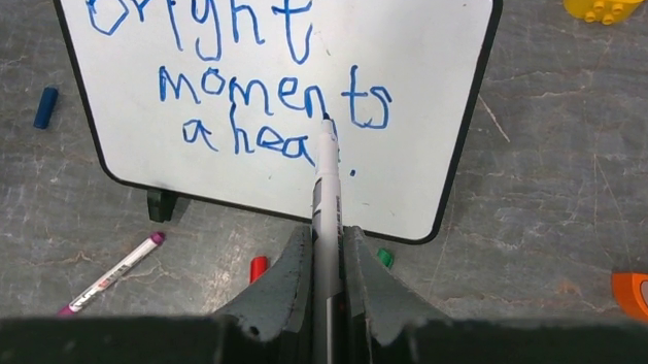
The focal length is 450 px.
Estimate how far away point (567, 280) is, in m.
0.370
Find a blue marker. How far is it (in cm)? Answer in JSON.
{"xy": [50, 94], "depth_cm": 44.5}
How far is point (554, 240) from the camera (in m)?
0.378
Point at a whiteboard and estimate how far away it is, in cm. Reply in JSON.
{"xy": [236, 35], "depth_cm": 29.6}
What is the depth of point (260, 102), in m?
0.321
